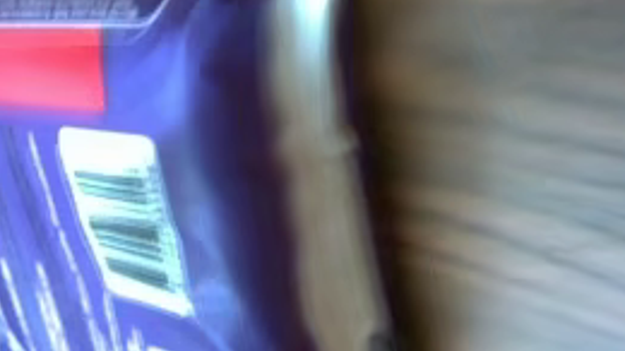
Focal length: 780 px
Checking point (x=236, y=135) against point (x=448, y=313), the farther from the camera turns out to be point (x=448, y=313).
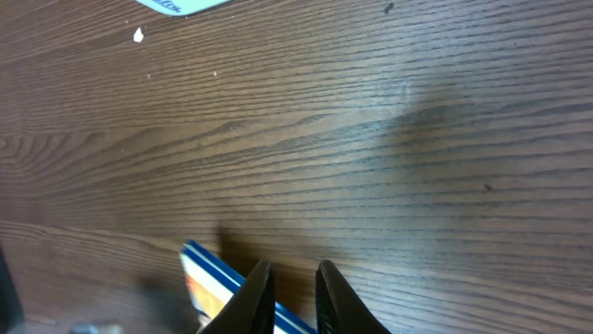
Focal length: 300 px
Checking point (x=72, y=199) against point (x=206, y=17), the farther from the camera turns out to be point (x=72, y=199).
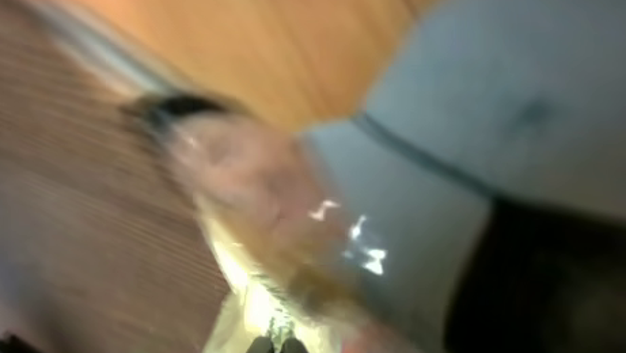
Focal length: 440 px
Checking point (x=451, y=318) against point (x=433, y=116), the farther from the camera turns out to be point (x=451, y=318).
